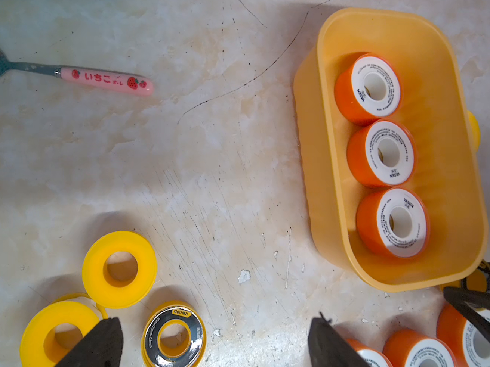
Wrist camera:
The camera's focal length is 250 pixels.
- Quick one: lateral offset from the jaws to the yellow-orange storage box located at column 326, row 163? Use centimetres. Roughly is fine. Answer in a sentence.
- Relative to the jaws, the side-to-side position of the yellow-orange storage box located at column 326, row 163 is 10 centimetres right.
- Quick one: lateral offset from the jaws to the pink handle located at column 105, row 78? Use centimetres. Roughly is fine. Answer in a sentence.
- Relative to the jaws, the side-to-side position of the pink handle located at column 105, row 78 is 9 centimetres left.
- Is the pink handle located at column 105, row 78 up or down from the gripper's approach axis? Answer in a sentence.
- To aim directly at the pink handle located at column 105, row 78, the end effector must shift, in its own frame, up.
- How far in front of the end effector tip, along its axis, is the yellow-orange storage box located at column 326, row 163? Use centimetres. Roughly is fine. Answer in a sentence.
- The approach depth from the fingertips to the yellow-orange storage box located at column 326, row 163 is about 15 centimetres.
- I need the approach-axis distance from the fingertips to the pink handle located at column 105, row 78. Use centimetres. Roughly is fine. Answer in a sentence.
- Measured along the approach axis, the fingertips are short of the pink handle located at column 105, row 78 by 19 centimetres.
